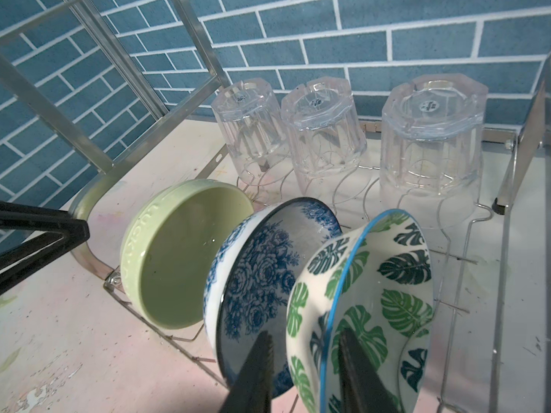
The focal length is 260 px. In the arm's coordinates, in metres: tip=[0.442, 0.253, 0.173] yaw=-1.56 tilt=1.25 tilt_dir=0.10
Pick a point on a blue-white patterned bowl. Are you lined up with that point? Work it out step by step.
Blue-white patterned bowl: at (266, 252)
Spot straight below the gripper: (308, 353)
Error right in the image ~ -0.044 m
Error up in the image ~ 0.082 m
Image right, in the arm's axes = (cos(yaw), sin(yaw)) = (cos(-1.56), sin(-1.56)) = (0.011, -1.000)
Image up, in the arm's axes = (-sin(yaw), cos(yaw)) = (1.000, 0.011)
Move = error right * image right + error up * image up = -0.044 * (0.011, -1.000) + 0.082 * (1.000, 0.011) = (0.082, 0.045) m
New position = tip + move = (0.442, 0.253) + (0.082, 0.045) = (0.524, 0.298) m
Distance to move = sqrt(0.082**2 + 0.045**2) = 0.094 m
Lined up (within 0.02 m)? 0.094 >= 0.02, so no
